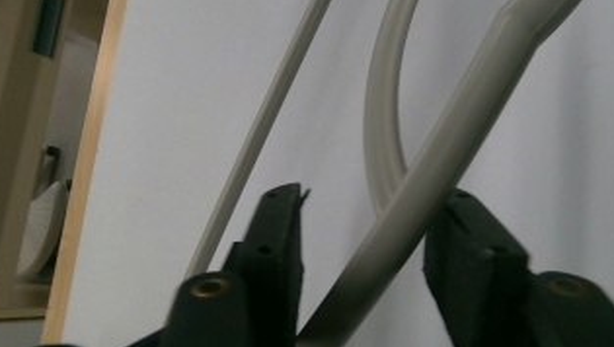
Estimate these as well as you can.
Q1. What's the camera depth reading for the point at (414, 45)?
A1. 9.0 inches.

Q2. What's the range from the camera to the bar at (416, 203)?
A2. 3.3 inches.

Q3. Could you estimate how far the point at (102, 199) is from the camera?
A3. 16.1 inches.

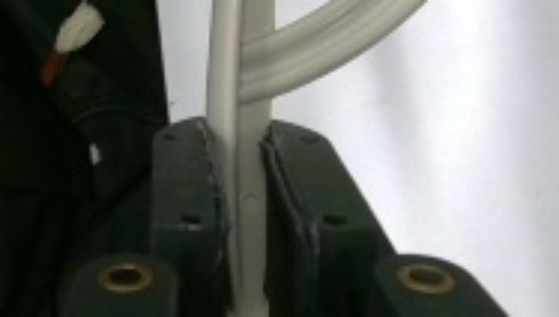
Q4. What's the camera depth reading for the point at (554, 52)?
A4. 8.3 inches.

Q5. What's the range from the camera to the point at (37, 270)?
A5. 12.3 inches.

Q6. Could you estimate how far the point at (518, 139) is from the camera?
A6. 8.2 inches.

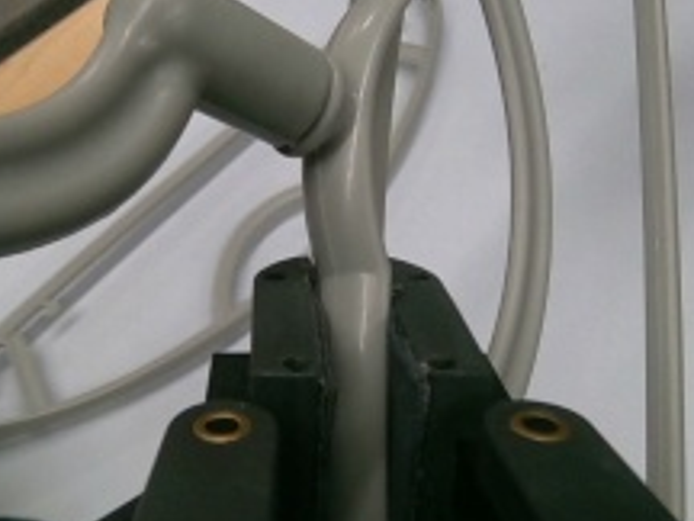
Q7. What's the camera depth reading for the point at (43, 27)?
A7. 54.4 inches.

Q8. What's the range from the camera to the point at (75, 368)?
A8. 13.9 inches.

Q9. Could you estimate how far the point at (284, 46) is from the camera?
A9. 3.3 inches.

